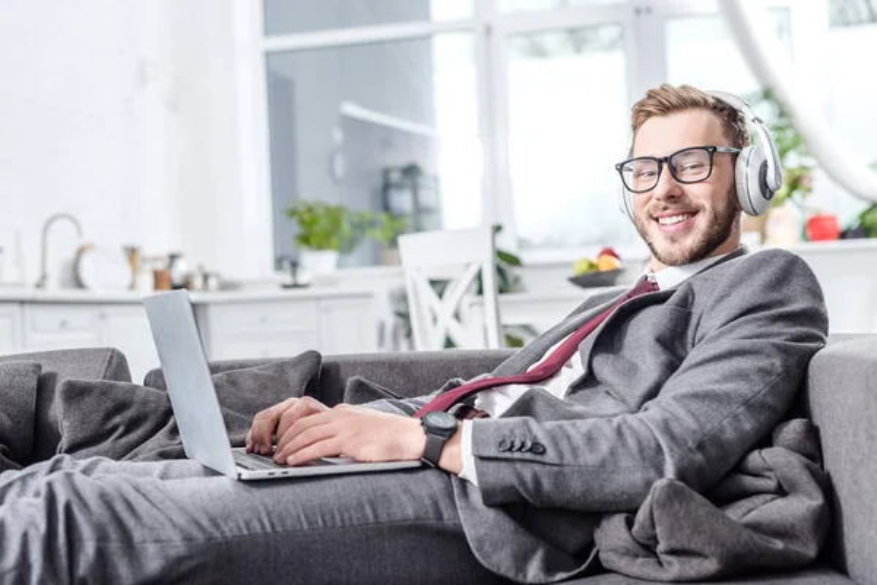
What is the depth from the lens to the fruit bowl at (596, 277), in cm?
397.1
